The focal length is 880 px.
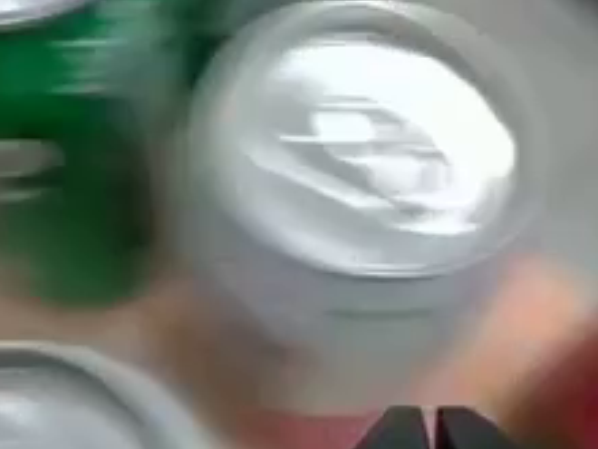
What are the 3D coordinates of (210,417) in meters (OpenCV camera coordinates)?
(-0.025, 0.055, 0.249)

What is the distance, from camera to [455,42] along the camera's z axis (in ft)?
0.538

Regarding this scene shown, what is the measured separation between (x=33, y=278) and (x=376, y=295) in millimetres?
120

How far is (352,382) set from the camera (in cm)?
17.6

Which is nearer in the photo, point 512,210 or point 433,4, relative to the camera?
point 512,210

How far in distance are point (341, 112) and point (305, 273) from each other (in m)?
0.030

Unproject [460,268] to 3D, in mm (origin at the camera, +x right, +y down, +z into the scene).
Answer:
(27, 7, 147)

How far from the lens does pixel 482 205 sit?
151 millimetres

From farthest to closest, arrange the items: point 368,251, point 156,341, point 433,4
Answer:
point 433,4, point 156,341, point 368,251

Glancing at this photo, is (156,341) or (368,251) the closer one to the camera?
(368,251)

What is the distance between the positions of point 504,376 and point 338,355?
0.399 feet

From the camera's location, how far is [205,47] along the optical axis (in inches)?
8.66

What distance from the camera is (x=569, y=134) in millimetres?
1488

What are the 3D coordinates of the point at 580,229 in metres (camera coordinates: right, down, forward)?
(0.456, 0.009, 1.408)

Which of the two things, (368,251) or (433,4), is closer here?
(368,251)

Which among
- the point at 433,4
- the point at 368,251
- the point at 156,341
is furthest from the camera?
the point at 433,4

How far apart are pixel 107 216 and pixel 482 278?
0.311 ft

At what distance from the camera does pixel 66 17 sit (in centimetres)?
16.0

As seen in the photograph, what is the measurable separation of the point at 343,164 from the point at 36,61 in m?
0.057

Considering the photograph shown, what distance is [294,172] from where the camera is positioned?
5.90 inches

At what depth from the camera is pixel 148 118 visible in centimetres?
19.3

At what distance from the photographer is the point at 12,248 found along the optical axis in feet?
0.714

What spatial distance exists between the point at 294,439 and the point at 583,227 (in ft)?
4.176
